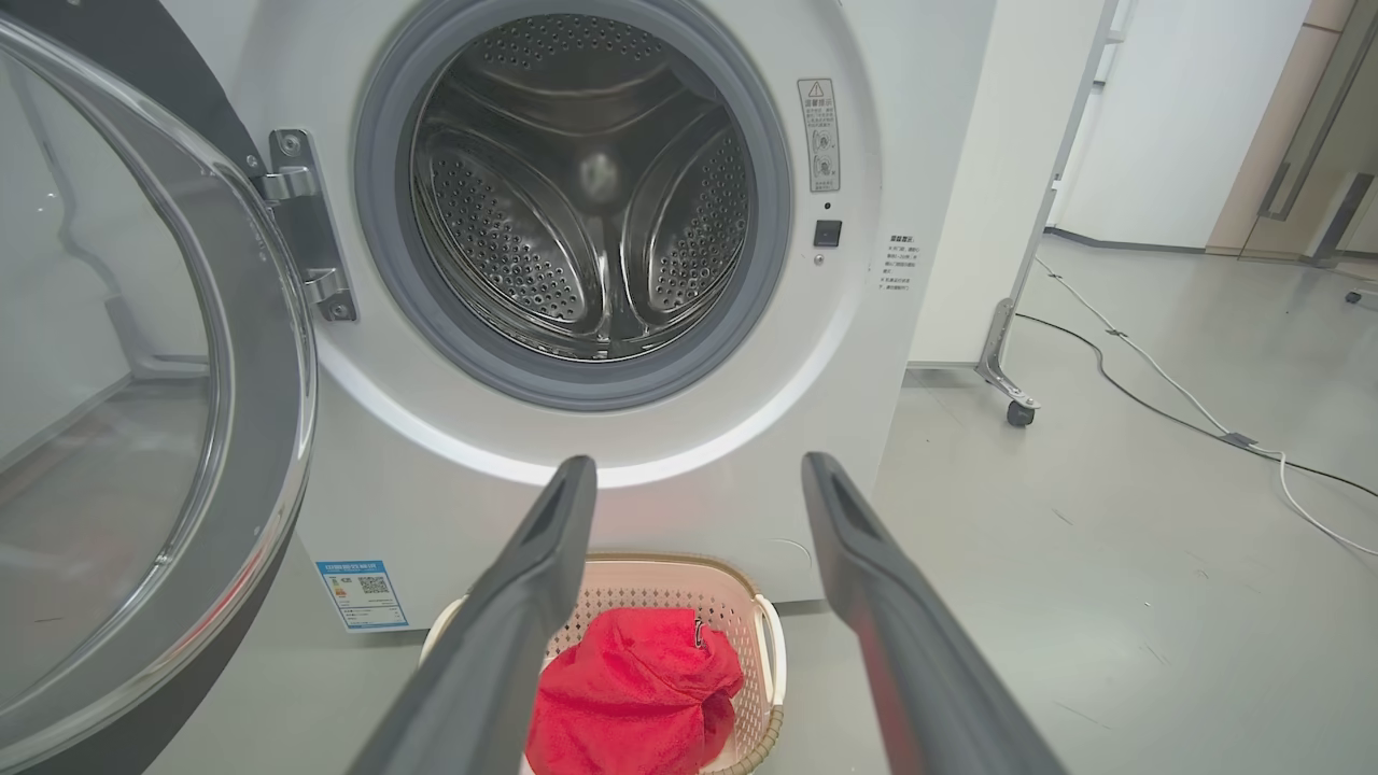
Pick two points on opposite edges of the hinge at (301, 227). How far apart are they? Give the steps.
Real span ≈ 13.3 cm
Endpoints: (275, 132), (326, 319)
Apparent span = √((326 - 275)² + (319 - 132)²) = 194 px
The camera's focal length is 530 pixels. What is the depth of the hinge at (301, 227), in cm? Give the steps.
Distance from the camera = focal length · real span / apparent span = 530 · 13.3 / 194 = 36.3 cm
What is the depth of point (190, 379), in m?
0.264
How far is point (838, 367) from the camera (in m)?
0.465
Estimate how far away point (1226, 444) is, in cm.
117.8
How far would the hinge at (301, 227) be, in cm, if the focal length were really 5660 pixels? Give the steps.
Distance from the camera = focal length · real span / apparent span = 5660 · 13.3 / 194 = 388.0 cm
